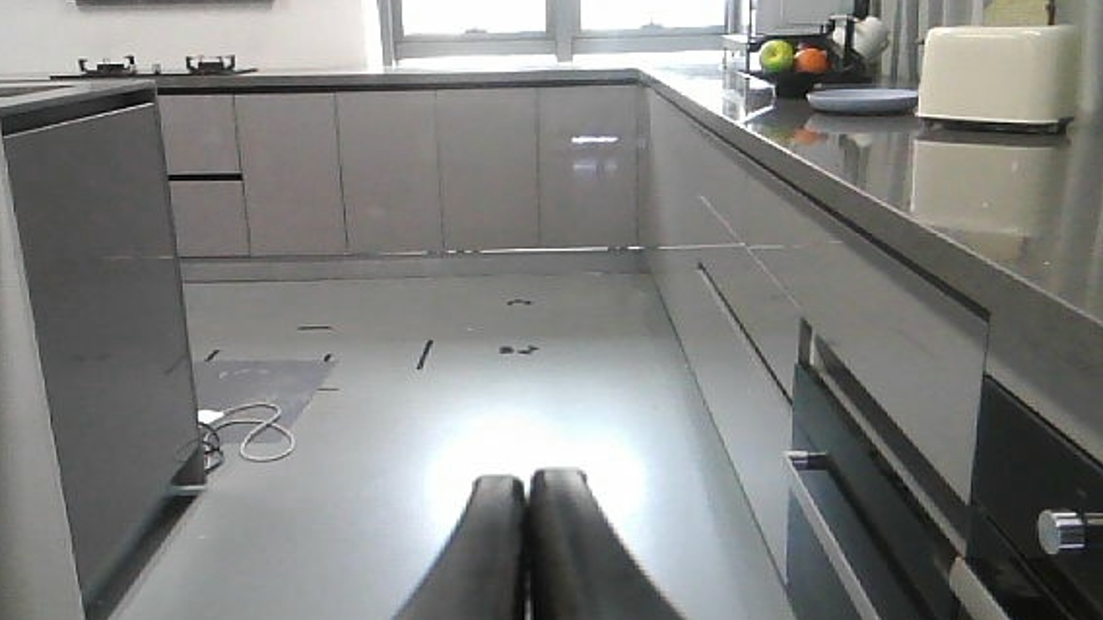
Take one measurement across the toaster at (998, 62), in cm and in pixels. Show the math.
Physical span ≈ 15.1 cm
Edge pixels: (998, 26), (998, 127)
Span in pixels = 127 − 26 = 101 px
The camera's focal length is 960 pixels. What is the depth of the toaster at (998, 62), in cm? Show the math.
Distance = focal length × physical span / span in pixels = 960 × 15.1 / 101 = 143.5 cm
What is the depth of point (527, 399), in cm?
267.8
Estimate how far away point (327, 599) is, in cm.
174.6
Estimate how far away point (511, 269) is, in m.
4.009
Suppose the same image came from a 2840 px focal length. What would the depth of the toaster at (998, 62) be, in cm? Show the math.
Distance = focal length × physical span / span in pixels = 2840 × 15.1 / 101 = 424.6 cm
